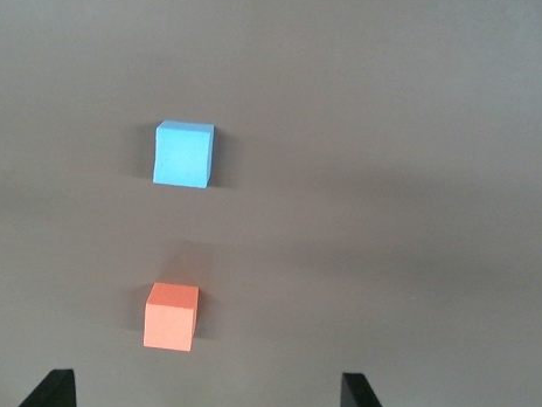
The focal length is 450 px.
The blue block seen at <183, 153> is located 35.8 centimetres from the end effector's fingertips.
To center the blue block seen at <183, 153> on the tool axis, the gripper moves 5.0 centimetres to the left and 9.1 centimetres up.
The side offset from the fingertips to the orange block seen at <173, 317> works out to 7.2 centimetres to the left.
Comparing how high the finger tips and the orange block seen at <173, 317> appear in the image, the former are lower.
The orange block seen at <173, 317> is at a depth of 56.8 centimetres.
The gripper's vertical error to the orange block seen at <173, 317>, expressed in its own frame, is 11.1 centimetres down.
